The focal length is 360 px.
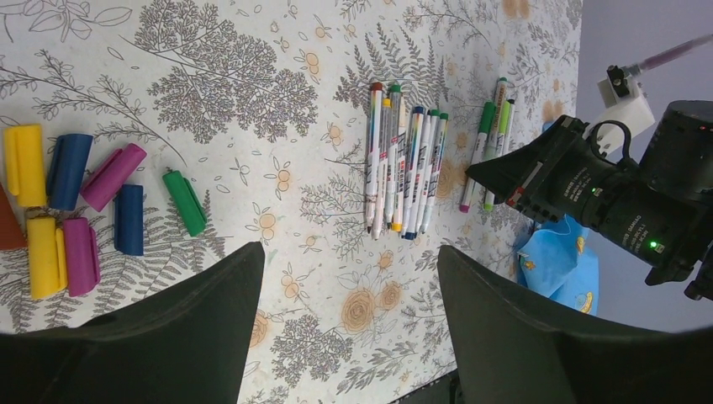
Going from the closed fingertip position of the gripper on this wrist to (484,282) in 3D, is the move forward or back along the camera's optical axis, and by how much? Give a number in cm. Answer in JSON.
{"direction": "back", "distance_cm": 4.9}

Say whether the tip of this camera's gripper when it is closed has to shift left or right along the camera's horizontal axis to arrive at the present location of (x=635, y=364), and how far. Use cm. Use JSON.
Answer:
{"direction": "right", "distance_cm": 4.0}

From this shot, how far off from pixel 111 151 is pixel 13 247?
6.6cm

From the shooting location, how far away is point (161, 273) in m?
0.23

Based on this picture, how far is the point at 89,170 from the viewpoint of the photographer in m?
0.20

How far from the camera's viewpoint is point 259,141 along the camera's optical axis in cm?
26.3

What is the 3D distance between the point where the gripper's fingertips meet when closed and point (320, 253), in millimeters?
159

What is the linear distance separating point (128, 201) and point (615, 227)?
35.1 cm

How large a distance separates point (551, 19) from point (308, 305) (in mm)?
559

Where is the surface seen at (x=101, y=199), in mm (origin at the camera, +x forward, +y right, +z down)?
(196, -141, -4)

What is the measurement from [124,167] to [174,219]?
1.70 inches

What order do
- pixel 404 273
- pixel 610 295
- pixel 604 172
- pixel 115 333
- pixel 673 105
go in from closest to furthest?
pixel 115 333
pixel 673 105
pixel 604 172
pixel 404 273
pixel 610 295

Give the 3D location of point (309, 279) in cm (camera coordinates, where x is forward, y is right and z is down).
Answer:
(30.0, -4.0, 6.0)

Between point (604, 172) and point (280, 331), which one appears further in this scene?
point (604, 172)

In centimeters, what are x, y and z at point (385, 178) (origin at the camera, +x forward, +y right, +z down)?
(33.3, 2.5, -2.6)

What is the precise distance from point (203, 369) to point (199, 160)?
0.580 feet

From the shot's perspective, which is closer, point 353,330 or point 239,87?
point 239,87

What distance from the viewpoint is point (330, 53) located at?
29.6cm

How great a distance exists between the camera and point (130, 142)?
0.695 ft

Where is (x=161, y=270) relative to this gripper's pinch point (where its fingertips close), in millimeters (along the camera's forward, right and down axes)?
(78, -123, 22)

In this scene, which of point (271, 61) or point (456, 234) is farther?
point (456, 234)

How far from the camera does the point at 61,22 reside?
0.19 metres

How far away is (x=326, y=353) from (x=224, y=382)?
8.91 inches

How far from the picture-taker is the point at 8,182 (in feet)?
0.57

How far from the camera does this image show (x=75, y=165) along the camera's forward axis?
18.8 cm

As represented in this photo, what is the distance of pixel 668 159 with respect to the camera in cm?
24.6

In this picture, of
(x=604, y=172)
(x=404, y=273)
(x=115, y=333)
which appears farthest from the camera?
(x=404, y=273)
